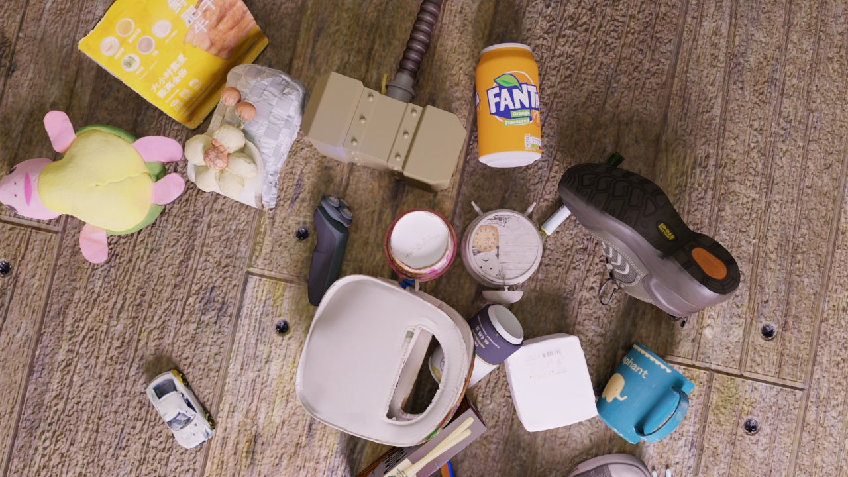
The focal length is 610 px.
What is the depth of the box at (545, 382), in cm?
77.6
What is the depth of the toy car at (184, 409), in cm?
77.6
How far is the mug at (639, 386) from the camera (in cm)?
73.9
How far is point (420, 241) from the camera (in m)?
0.70
